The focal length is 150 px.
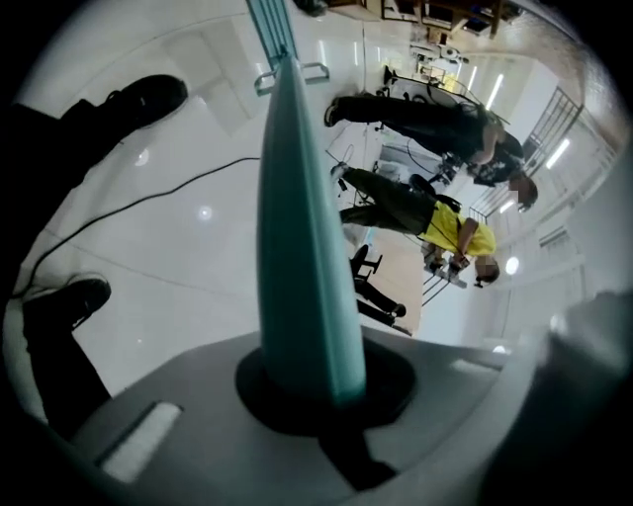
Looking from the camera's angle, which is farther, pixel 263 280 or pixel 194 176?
pixel 194 176

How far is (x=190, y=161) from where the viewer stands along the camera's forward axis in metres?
0.307

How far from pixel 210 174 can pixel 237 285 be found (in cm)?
52.5

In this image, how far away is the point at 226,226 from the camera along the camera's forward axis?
52.8 centimetres

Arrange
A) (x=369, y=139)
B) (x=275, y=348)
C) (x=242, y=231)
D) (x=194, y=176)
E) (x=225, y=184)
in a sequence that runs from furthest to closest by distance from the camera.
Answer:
(x=369, y=139) > (x=242, y=231) > (x=225, y=184) > (x=194, y=176) > (x=275, y=348)

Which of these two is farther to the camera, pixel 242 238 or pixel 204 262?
pixel 242 238

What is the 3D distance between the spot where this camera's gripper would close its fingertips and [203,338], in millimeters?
822

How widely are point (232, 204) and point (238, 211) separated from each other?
44 mm

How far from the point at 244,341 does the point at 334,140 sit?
1.306 metres

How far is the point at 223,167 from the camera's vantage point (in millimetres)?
416

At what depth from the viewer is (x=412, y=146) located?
237.6 centimetres

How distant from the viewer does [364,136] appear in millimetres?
1409

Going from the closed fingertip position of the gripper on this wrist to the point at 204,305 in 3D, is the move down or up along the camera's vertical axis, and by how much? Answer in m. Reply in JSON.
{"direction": "down", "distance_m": 0.185}

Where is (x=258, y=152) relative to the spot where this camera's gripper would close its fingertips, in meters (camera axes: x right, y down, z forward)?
(-0.246, -0.452, 0.400)

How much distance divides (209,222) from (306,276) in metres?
0.565

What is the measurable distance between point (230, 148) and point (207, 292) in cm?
56.9

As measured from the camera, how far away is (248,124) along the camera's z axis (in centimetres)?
40.5

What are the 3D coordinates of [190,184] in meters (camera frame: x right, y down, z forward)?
(-0.383, -0.203, 0.343)

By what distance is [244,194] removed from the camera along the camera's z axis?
21.48 inches

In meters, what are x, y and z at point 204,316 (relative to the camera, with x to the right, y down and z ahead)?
(-0.520, 0.297, 0.552)

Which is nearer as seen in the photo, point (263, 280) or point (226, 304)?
point (263, 280)

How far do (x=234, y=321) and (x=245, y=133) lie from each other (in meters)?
0.924

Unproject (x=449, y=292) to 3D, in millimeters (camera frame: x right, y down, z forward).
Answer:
(2952, 905, 2658)

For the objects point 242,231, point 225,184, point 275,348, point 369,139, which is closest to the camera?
point 275,348

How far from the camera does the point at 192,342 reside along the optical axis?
0.508 m

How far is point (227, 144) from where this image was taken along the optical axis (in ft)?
1.272

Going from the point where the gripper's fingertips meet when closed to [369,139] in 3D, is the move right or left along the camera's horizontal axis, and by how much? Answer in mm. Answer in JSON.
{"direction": "right", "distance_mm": 638}
